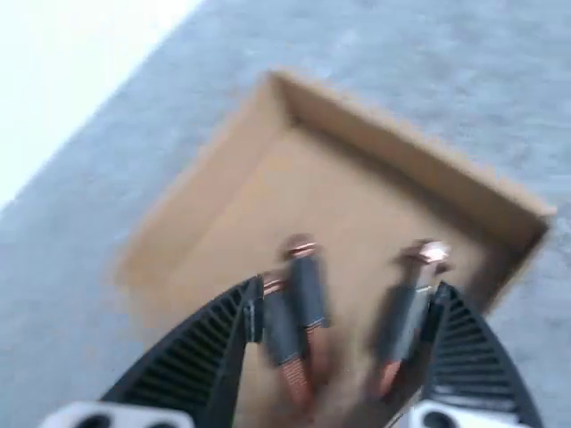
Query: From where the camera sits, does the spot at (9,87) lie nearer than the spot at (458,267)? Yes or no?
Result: No
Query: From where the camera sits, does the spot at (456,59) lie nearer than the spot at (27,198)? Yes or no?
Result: Yes
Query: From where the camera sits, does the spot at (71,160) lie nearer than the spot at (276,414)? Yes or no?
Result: No
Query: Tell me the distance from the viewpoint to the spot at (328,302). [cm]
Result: ~20.3 centimetres
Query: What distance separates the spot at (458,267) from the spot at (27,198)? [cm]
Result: ~34.6 centimetres
